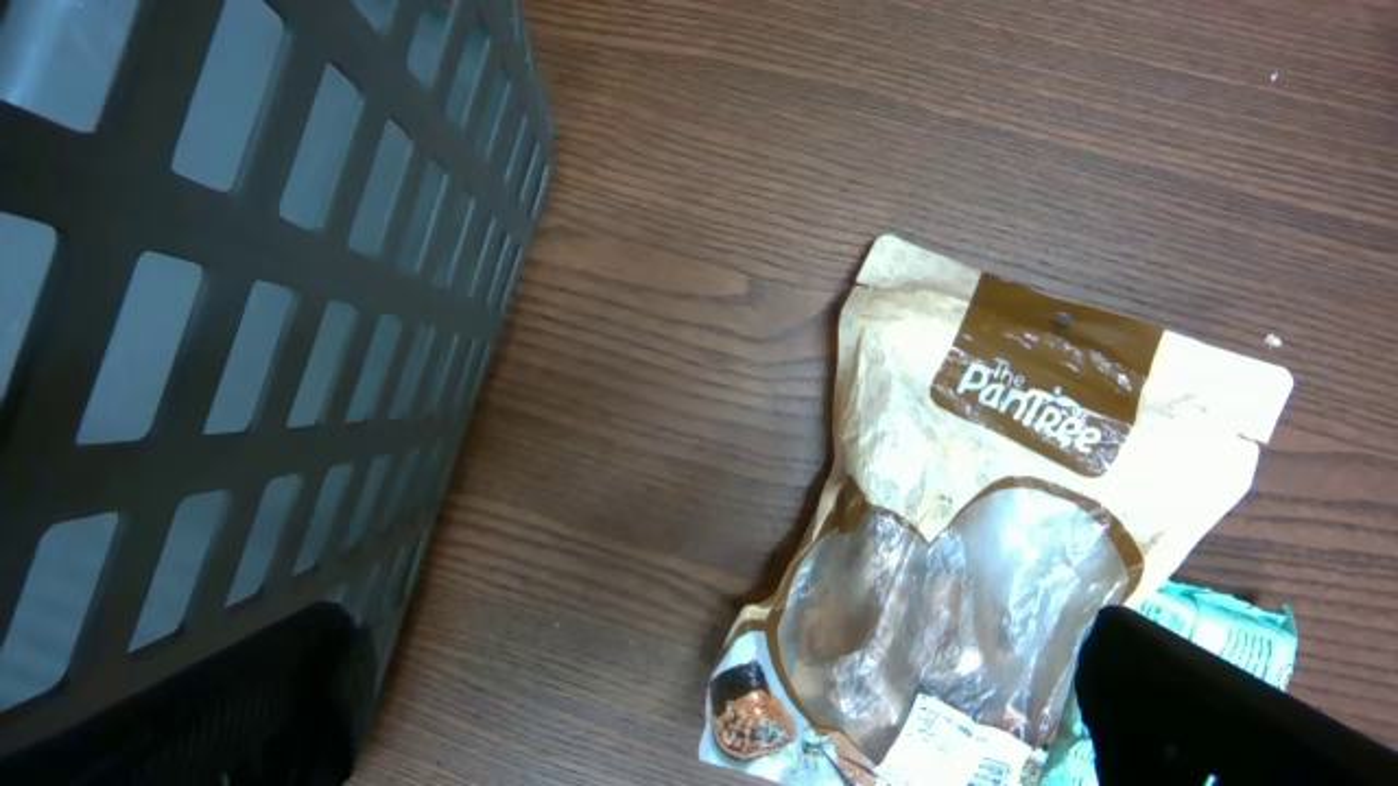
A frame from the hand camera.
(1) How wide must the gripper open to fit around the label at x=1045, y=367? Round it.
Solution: 7 centimetres
